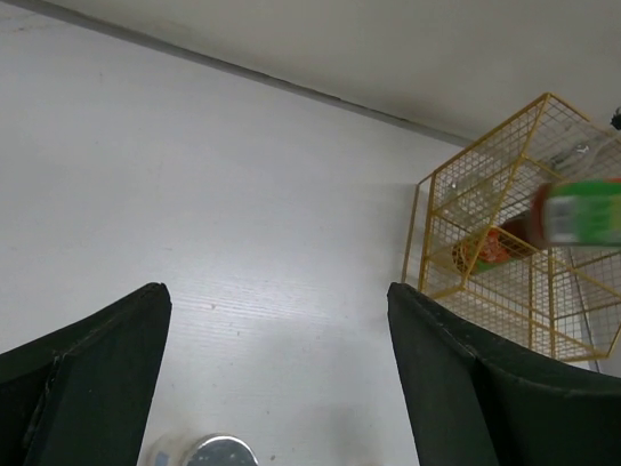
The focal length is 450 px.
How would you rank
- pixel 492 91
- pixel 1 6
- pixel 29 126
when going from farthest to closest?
pixel 492 91, pixel 1 6, pixel 29 126

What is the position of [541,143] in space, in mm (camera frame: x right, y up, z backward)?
(293, 113, -575)

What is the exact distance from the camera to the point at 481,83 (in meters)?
0.703

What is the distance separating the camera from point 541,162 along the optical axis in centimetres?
57.5

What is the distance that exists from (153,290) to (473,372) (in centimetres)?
9.2

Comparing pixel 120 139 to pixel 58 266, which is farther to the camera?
pixel 120 139

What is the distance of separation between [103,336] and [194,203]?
0.448 metres

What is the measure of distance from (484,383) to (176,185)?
0.496m

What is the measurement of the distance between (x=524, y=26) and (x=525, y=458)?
2.203ft

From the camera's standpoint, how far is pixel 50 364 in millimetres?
77

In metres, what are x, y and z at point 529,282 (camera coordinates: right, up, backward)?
(0.363, -0.083, -0.749)

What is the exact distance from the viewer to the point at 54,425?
7.5 centimetres

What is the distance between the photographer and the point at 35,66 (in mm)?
501

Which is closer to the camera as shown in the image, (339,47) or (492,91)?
(339,47)

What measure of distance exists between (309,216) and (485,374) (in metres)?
0.525

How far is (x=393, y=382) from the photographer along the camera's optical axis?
22.18 inches

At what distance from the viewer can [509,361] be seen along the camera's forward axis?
0.267ft

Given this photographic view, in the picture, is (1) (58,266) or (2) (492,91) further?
(2) (492,91)

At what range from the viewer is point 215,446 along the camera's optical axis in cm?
30.8

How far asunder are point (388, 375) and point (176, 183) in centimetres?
35.5

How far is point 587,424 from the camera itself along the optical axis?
50 millimetres

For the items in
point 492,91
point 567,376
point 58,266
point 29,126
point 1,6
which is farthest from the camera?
point 492,91

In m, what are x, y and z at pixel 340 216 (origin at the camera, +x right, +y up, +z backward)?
(0.041, 0.023, -0.622)
